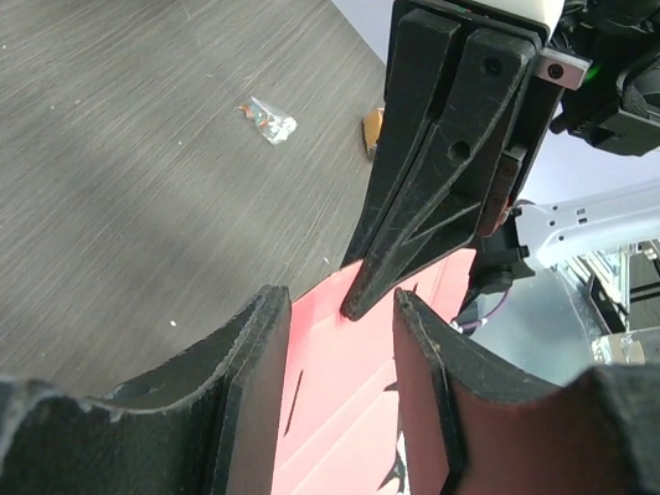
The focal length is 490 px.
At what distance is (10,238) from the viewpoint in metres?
0.357

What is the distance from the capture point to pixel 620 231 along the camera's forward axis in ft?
1.523

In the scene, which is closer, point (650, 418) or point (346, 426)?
point (650, 418)

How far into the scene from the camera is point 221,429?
7.1 cm

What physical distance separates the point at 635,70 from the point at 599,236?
270 mm

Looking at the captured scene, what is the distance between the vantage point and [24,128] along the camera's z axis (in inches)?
15.12

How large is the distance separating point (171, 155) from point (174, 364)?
0.404 m

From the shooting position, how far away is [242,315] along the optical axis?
0.377ft

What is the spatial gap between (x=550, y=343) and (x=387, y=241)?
0.699 meters

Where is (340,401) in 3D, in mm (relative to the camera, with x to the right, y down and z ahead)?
(6, 79, 253)

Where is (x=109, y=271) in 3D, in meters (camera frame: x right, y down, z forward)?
(-0.175, 0.019, 0.394)

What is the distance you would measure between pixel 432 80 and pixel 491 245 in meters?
0.378

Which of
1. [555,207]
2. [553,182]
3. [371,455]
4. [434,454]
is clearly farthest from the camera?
[553,182]

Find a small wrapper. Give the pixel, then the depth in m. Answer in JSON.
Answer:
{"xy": [271, 120], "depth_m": 0.545}

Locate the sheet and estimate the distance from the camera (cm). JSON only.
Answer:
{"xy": [338, 406], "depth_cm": 25.1}

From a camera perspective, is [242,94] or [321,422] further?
[242,94]

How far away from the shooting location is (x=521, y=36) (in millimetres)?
169

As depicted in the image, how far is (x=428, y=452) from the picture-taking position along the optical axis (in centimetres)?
8.3

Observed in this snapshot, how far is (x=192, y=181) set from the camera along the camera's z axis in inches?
18.27
